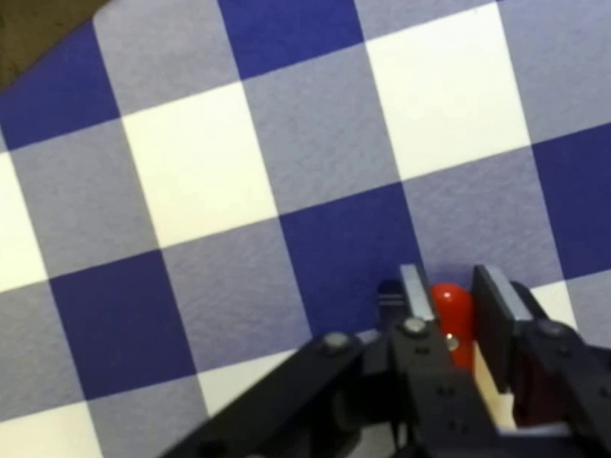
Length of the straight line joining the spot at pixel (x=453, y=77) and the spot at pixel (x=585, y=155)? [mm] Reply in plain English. About 46 mm, straight-line.
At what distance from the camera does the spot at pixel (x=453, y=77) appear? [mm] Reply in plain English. Looks like 163 mm.
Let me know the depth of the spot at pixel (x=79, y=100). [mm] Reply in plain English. Looks like 182 mm.
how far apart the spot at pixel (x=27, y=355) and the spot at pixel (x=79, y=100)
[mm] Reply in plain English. Just about 88 mm.
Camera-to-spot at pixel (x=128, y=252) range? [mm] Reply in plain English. 183 mm, roughly.
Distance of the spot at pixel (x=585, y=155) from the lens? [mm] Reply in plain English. Its depth is about 159 mm.
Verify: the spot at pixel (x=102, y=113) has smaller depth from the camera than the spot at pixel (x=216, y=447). No
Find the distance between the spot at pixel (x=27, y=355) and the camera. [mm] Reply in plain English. The depth is 192 mm.
